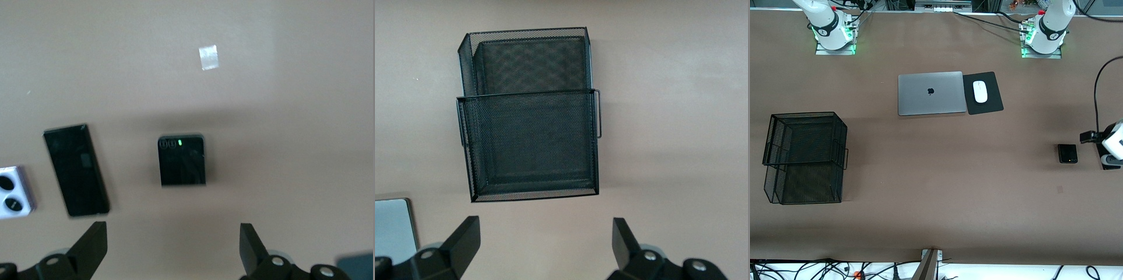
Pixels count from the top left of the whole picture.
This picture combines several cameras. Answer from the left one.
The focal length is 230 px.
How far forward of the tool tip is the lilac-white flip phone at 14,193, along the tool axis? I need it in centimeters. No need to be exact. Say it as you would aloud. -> twenty-one centimetres
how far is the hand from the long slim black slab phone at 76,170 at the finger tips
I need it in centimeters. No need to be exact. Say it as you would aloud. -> twenty-seven centimetres
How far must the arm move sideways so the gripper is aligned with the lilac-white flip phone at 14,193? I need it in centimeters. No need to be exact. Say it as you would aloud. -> twenty-eight centimetres to the left
